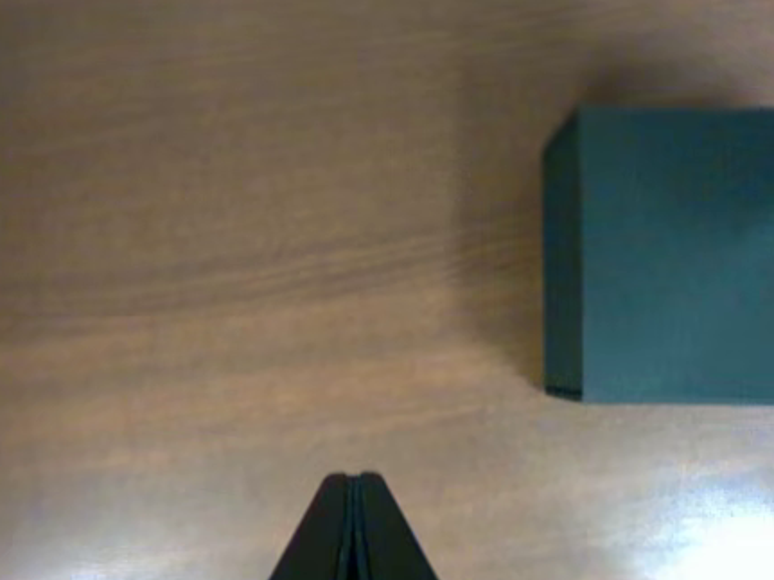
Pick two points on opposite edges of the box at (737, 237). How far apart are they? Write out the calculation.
Physical span ~ 17.7 cm
Edges: (737, 110), (737, 403)
Span in pixels = 403 - 110 = 293 px
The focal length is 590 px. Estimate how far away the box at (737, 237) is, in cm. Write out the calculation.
Depth = focal length * physical span / span in pixels = 590 * 17.7 / 293 = 35.6 cm
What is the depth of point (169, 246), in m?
0.45
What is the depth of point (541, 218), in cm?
43.7
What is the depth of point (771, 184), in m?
0.35
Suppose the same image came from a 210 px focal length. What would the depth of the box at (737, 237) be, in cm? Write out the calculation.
Depth = focal length * physical span / span in pixels = 210 * 17.7 / 293 = 12.7 cm
